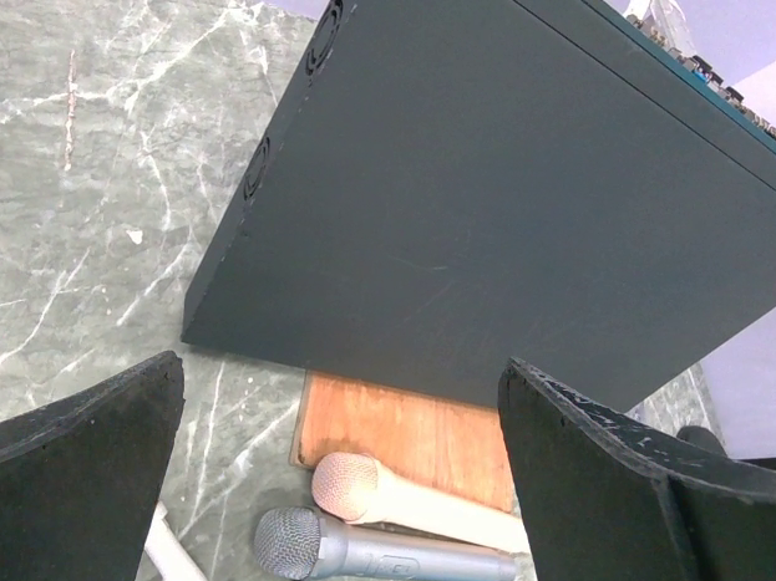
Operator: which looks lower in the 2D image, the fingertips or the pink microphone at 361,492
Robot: the pink microphone at 361,492
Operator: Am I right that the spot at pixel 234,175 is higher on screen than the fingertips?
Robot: yes
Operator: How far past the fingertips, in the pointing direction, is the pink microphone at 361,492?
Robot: 53 millimeters
